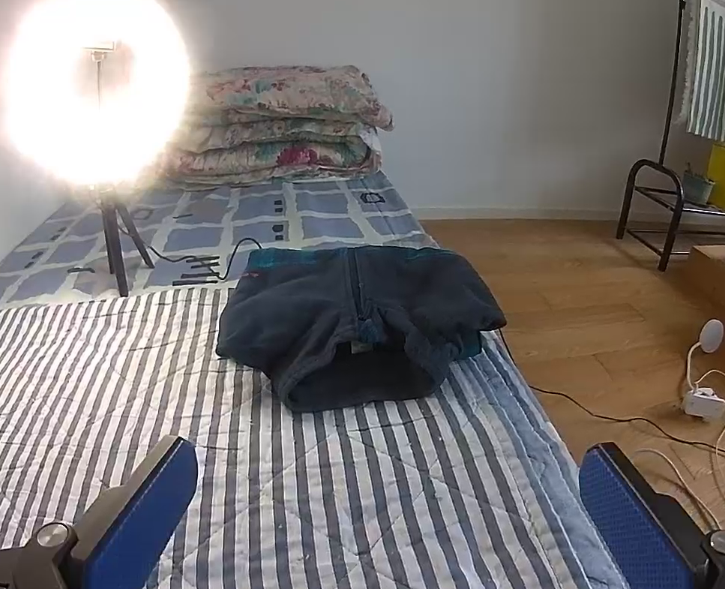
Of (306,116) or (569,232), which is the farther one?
(569,232)

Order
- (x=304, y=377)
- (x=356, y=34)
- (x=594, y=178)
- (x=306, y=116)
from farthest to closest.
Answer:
1. (x=594, y=178)
2. (x=356, y=34)
3. (x=306, y=116)
4. (x=304, y=377)

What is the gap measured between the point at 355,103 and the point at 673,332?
1139mm

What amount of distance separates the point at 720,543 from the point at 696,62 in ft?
7.72

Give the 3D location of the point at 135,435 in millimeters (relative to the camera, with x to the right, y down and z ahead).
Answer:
(-241, 147, 432)

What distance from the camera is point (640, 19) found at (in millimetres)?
1688

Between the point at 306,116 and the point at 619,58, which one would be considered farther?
the point at 619,58

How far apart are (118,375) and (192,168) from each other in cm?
80.0

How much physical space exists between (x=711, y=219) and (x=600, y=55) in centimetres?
92.3

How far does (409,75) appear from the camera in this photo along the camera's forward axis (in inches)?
66.23

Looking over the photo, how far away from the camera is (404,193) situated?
1866mm

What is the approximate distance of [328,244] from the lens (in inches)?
34.52

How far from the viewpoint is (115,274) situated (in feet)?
2.32

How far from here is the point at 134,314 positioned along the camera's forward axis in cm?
63.0

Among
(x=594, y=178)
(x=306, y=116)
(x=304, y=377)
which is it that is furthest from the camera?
(x=594, y=178)

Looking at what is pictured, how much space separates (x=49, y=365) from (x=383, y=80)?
1568mm

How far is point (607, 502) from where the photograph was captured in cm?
9.2

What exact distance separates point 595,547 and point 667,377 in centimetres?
89.8

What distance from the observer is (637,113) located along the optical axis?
76.54 inches

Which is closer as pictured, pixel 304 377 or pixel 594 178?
pixel 304 377

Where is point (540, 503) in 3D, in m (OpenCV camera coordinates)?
(0.166, 0.197, 0.381)

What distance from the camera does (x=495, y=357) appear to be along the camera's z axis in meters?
0.56

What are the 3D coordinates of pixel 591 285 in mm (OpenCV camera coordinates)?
(758, -31, 1412)
